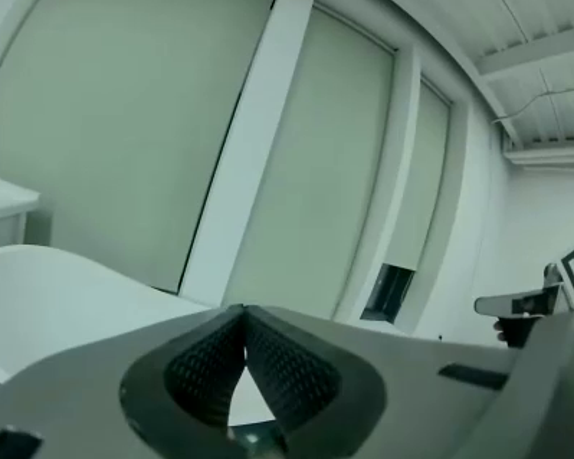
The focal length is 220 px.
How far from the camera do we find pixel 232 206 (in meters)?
1.085

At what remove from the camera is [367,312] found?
238.1 cm

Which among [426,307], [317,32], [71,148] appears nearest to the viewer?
[71,148]

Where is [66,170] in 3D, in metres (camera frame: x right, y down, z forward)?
(-1.187, -0.285, 0.792)

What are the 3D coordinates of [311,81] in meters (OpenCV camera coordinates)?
(0.195, -0.959, 1.248)

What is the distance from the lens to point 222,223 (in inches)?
42.64

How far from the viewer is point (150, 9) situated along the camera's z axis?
0.742m

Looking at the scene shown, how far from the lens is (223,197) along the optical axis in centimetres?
105.5

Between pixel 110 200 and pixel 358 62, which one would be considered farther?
pixel 358 62

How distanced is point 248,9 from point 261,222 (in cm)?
141.8

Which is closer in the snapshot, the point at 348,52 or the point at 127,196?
the point at 127,196

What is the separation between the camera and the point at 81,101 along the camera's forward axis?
734mm

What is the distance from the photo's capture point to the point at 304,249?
4.820 ft

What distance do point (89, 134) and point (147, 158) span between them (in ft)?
1.214

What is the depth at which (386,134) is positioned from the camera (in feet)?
5.271

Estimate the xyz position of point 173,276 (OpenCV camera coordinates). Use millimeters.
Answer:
(-653, 298, 1174)

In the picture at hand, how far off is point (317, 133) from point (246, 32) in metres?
0.805

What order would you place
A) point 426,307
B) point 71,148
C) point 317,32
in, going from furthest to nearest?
point 426,307 > point 317,32 > point 71,148

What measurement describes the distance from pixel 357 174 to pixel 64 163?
1883 mm

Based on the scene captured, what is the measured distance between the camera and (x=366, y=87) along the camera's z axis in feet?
4.763

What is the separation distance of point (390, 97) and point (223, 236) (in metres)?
1.714

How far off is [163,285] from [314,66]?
1.710 meters

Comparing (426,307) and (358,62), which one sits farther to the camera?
(426,307)
